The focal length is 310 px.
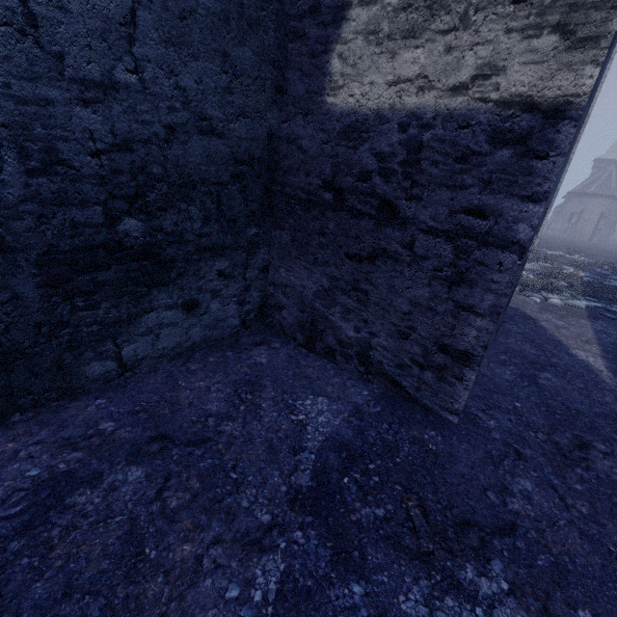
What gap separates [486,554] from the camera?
5.92 ft

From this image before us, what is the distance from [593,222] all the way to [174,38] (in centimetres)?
6914

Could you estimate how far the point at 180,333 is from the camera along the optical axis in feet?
10.2

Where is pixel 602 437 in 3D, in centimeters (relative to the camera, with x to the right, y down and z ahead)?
(284, 125, 299)

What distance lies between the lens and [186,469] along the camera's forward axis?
2031 mm

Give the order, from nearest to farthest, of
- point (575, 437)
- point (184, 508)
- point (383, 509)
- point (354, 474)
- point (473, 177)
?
1. point (184, 508)
2. point (383, 509)
3. point (354, 474)
4. point (473, 177)
5. point (575, 437)

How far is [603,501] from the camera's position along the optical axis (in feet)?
7.47

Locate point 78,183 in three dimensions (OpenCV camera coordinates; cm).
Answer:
(-154, -84, 207)

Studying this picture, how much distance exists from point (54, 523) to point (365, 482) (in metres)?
1.82

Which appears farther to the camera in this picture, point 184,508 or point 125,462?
point 125,462

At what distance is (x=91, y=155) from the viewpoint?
2076 mm

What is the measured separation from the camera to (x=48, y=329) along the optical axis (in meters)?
2.21

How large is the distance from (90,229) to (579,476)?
4208 millimetres

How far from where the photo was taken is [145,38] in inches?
82.5

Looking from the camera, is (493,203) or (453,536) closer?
(453,536)

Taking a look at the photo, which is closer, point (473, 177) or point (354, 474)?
point (354, 474)

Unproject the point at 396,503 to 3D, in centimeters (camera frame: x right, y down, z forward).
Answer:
(58, 128, 202)

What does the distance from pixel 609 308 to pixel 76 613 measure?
1087 centimetres

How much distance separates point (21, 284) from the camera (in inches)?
79.1

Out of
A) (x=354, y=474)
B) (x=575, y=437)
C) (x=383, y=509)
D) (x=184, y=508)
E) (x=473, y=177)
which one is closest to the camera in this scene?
(x=184, y=508)

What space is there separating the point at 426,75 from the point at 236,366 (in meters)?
3.02

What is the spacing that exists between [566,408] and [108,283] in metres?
4.67

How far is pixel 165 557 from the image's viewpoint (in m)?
1.56
